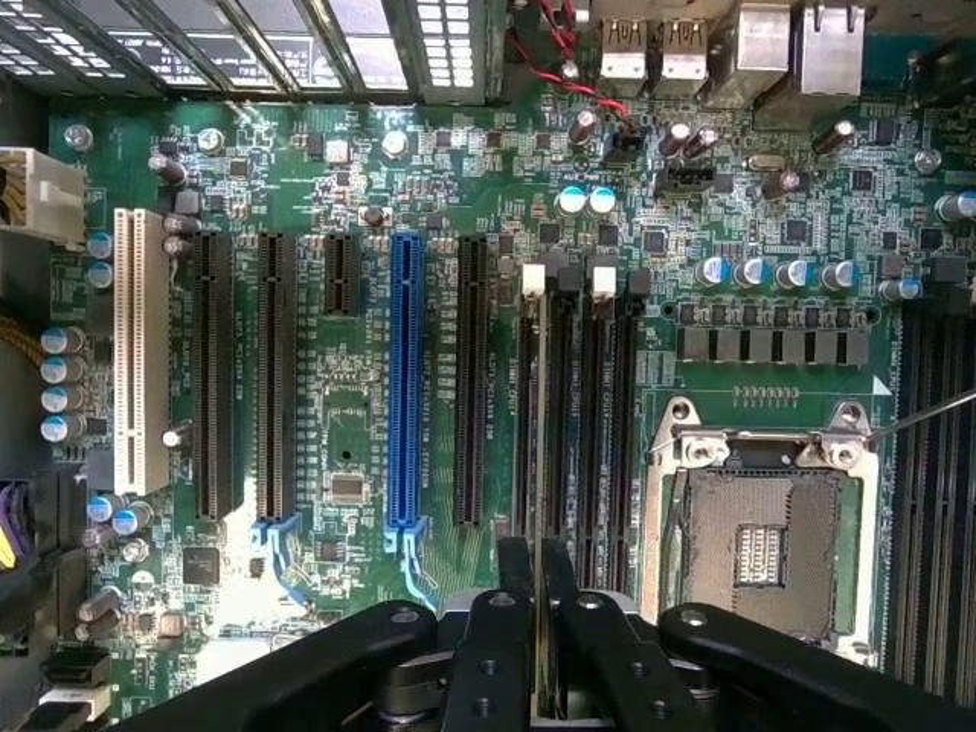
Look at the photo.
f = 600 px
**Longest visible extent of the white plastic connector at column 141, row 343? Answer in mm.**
about 85 millimeters

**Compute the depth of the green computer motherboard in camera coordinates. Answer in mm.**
about 192 millimeters

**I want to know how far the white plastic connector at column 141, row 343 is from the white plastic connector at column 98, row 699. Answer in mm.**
about 117 millimeters

